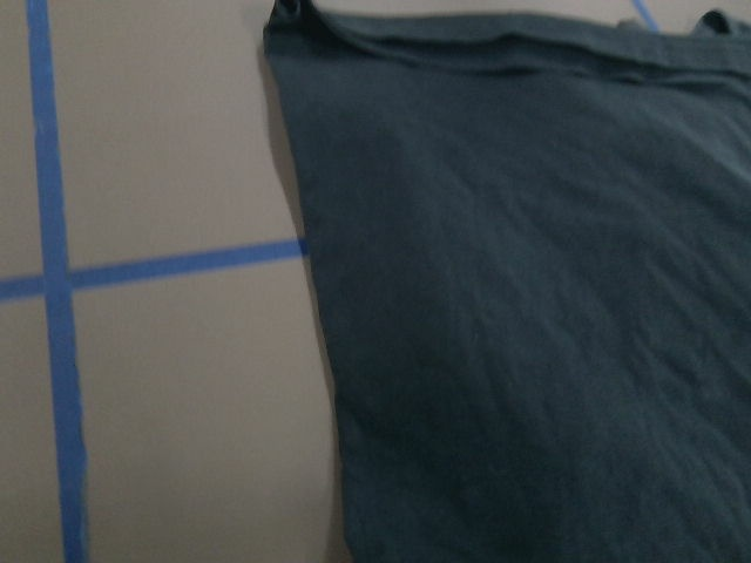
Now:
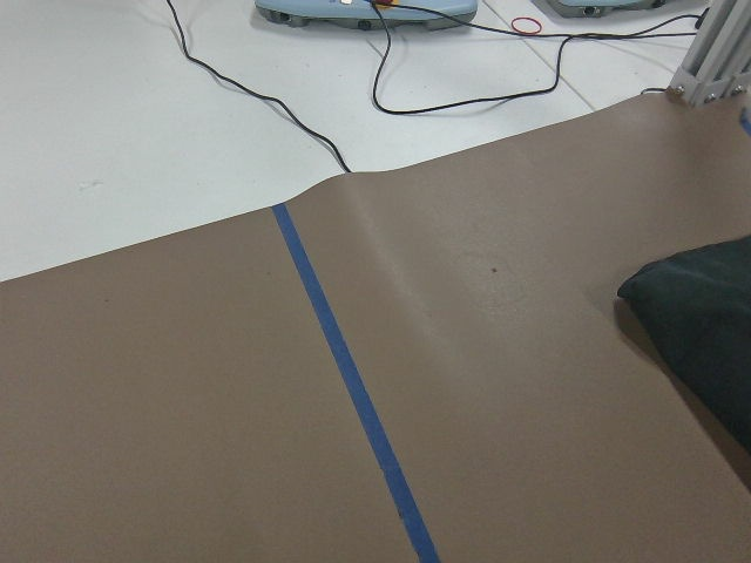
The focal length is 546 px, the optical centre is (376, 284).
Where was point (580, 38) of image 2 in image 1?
out of view
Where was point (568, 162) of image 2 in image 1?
out of view
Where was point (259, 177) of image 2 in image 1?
out of view
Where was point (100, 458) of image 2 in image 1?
out of view
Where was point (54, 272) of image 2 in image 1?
out of view
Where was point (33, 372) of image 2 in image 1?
out of view
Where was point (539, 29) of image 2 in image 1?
out of view
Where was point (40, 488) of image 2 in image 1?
out of view
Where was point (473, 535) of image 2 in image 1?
out of view
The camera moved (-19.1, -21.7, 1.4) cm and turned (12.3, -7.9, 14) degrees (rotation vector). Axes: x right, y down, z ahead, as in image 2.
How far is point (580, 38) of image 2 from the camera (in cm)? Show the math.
In image 1: out of view, so can't triangulate
Depth by eye ≈ 73.3 cm
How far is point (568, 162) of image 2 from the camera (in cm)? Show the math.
In image 1: out of view, so can't triangulate
Depth by eye ≈ 44.0 cm
